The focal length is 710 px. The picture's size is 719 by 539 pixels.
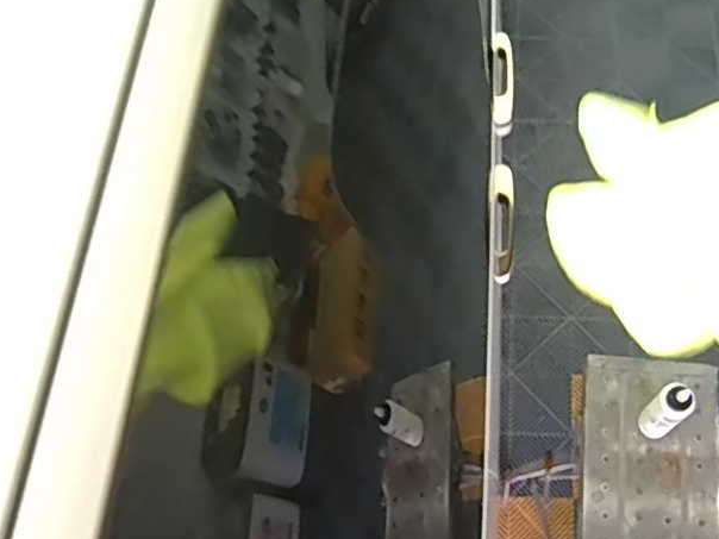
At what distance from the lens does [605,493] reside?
1.137 m

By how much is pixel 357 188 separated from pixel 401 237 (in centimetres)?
12.6

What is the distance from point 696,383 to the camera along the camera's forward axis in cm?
119.4

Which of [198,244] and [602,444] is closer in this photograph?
[198,244]

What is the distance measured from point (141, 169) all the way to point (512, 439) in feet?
5.787

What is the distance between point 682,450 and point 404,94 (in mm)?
880

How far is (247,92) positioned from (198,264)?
1268mm

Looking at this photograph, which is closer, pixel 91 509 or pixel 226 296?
pixel 91 509

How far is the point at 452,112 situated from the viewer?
1.514 meters

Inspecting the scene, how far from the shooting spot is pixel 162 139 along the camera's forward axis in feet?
1.560

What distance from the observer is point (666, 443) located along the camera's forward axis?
3.788ft

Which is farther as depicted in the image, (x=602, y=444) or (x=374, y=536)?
(x=602, y=444)

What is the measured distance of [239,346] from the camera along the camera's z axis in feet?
2.251

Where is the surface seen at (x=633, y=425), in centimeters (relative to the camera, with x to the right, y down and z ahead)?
(48.4, 27.6, 118.3)

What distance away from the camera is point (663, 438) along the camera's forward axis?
3.757 ft

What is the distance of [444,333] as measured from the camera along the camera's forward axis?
1.418 meters

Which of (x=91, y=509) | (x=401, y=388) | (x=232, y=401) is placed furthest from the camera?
(x=401, y=388)

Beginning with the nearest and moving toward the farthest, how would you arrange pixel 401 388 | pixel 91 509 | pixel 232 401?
pixel 91 509 < pixel 232 401 < pixel 401 388

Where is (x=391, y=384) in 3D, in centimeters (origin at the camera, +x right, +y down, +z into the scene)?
(5.0, 17.4, 106.7)

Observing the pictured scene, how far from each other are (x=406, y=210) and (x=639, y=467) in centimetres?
66.8

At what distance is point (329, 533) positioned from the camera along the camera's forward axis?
36.16 inches

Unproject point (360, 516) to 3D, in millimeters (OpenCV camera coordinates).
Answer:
(3, 333, 950)

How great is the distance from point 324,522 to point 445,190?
0.779 m
